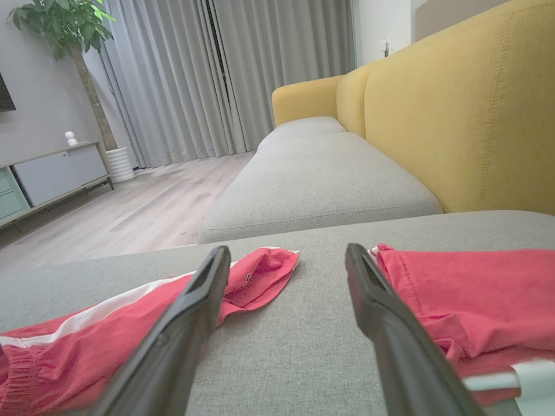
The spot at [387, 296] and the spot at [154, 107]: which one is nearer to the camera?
the spot at [387, 296]
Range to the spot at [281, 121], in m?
2.82 meters
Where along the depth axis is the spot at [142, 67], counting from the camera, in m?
3.54 meters
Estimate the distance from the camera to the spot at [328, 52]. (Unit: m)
3.34 meters
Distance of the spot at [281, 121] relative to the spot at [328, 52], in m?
1.19 meters
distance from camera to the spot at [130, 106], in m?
3.68 meters
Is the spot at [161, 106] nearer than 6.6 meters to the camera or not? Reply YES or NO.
YES
